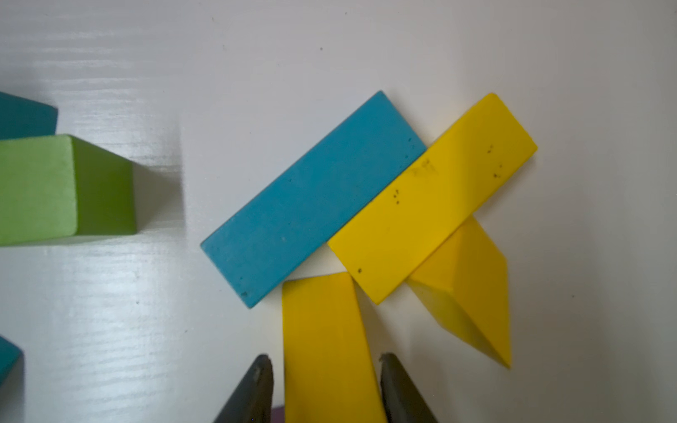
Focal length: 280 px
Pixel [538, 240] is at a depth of 13.6 cm.
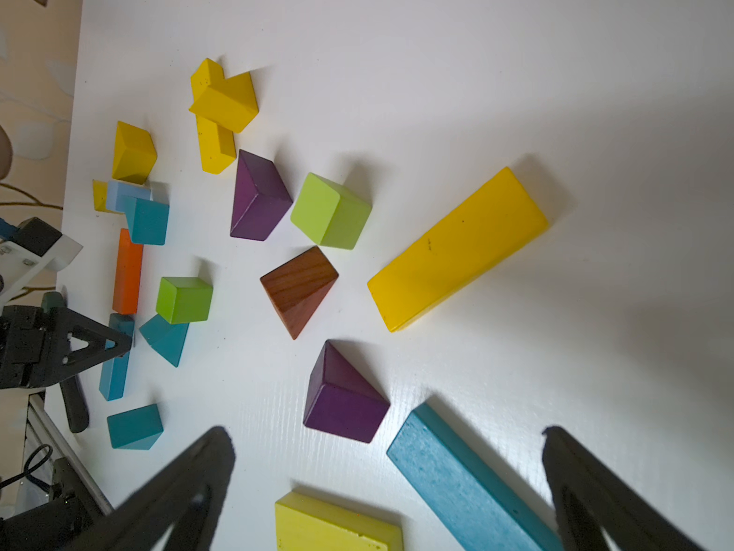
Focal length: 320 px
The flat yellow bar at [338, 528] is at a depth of 18.3 cm.
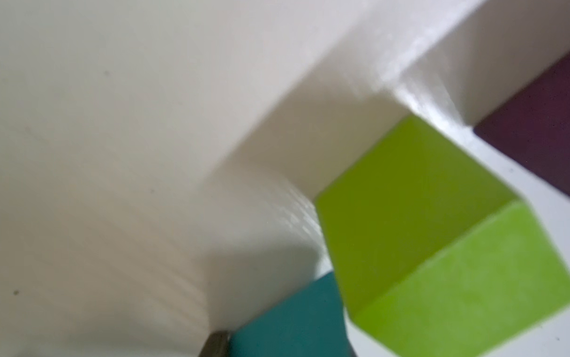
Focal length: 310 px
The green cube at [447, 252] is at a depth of 4.5 cm.
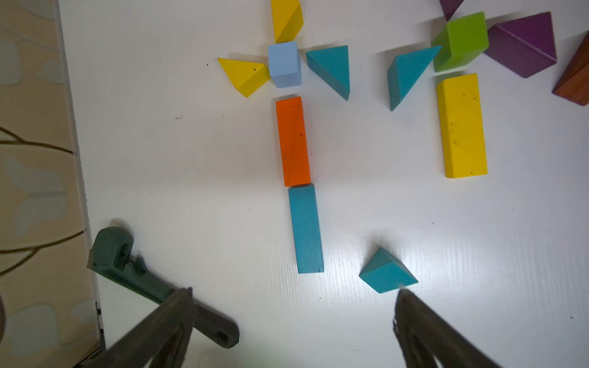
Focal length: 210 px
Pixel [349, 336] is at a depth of 23.5 cm.
